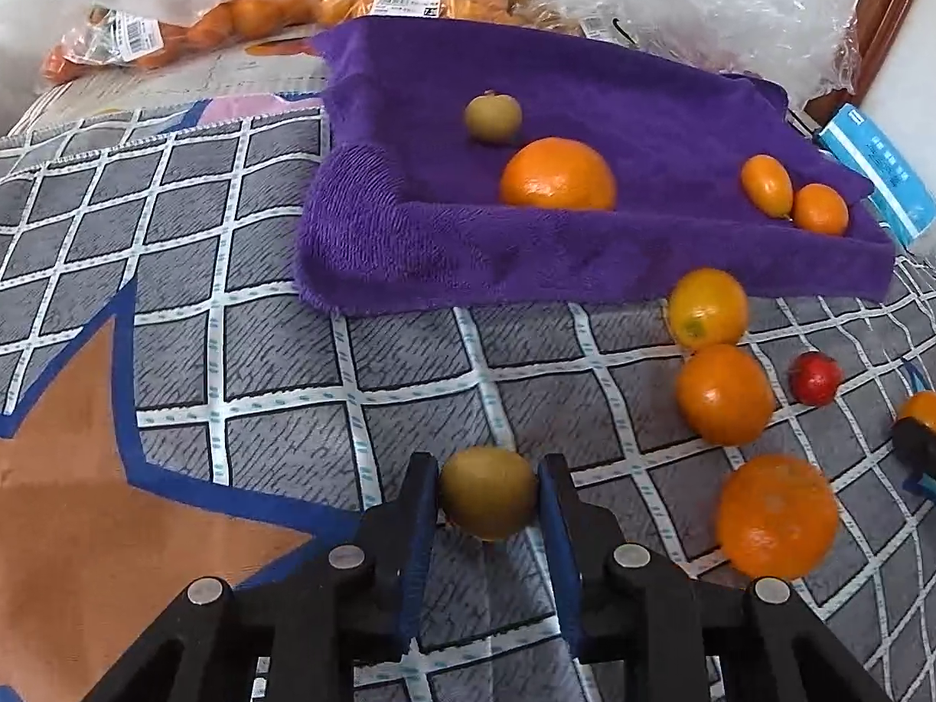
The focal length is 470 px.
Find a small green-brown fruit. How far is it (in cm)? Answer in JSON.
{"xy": [486, 492], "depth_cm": 10.9}
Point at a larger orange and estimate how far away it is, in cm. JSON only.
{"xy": [775, 517], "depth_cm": 10.9}
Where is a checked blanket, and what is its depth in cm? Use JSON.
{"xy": [264, 368], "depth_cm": 12.8}
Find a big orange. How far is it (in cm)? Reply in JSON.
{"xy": [557, 174], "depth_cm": 15.3}
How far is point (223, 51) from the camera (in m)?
0.25
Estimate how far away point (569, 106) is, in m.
0.27
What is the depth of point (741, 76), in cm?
33.4
